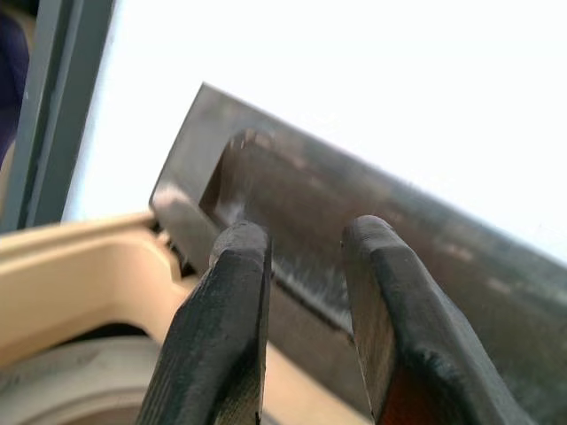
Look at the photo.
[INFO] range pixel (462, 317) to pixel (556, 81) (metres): 0.403
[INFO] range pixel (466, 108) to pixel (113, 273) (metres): 0.397
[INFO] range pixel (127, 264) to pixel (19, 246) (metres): 0.088
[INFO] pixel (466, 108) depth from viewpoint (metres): 0.390
